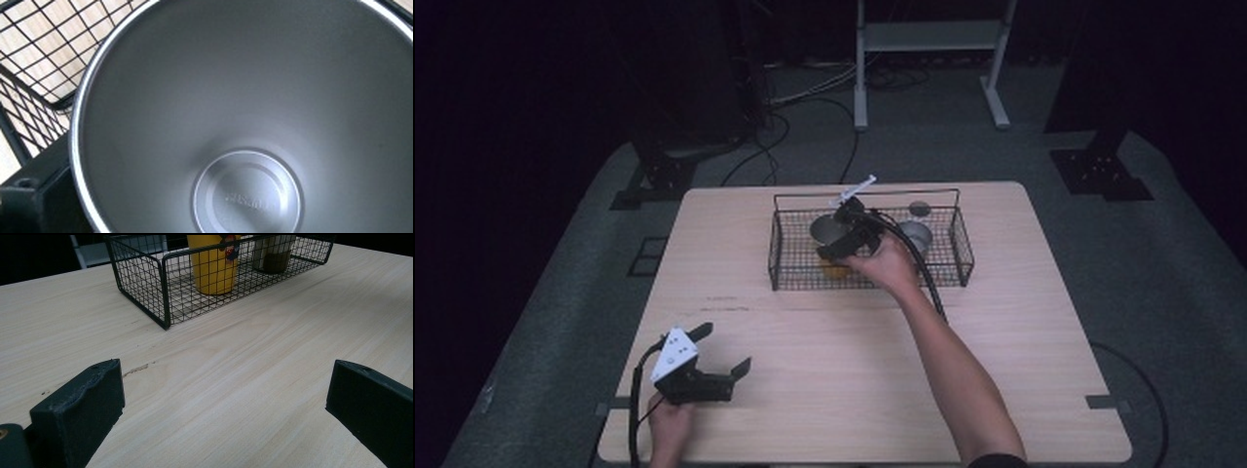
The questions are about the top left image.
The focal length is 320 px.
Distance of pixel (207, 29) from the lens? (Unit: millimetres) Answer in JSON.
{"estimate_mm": 86}
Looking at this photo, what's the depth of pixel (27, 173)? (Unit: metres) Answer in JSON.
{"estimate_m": 0.066}
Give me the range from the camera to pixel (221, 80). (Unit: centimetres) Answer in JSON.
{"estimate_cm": 9.9}
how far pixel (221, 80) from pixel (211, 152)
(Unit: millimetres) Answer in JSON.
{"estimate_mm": 34}
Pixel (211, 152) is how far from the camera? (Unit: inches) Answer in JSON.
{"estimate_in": 4.8}
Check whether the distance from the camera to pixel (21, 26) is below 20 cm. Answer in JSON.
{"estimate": false}
